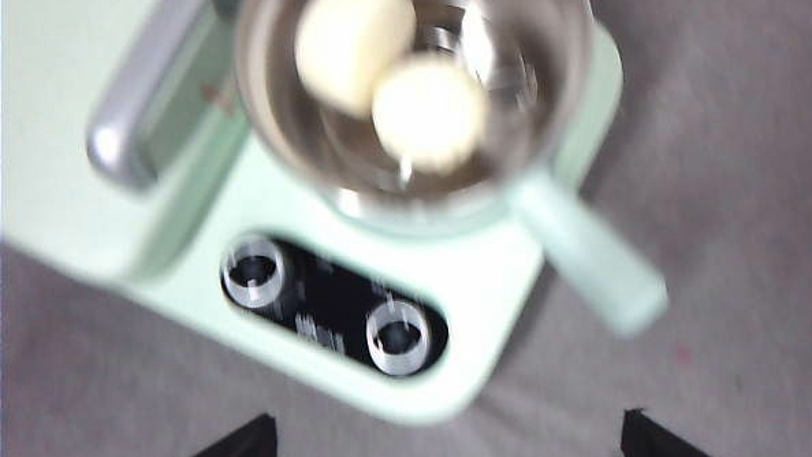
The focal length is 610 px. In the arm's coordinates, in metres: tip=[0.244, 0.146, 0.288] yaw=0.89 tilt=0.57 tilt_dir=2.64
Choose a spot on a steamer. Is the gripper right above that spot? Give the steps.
Steamer: at (547, 55)
Spot straight below the gripper: (495, 414)
Gap right in the image ≈ 0.028 m
Gap up in the image ≈ 0.166 m
Image right, in the arm's axes = (cos(yaw), sin(yaw)) = (cos(0.89), sin(0.89)) = (0.629, 0.777)
Image up, in the arm's axes = (-sin(yaw), cos(yaw)) = (-0.777, 0.629)
Move = gap right × image right + gap up × image up = 0.028 × (0.629, 0.777) + 0.166 × (-0.777, 0.629) = (-0.111, 0.126) m
New position = tip + move = (0.244, 0.146) + (-0.111, 0.126) = (0.133, 0.272) m
Distance to move = √((-0.111)² + 0.126²) = 0.168 m
Lined up (within 0.02 m)? 0.168 ≥ 0.02, so no
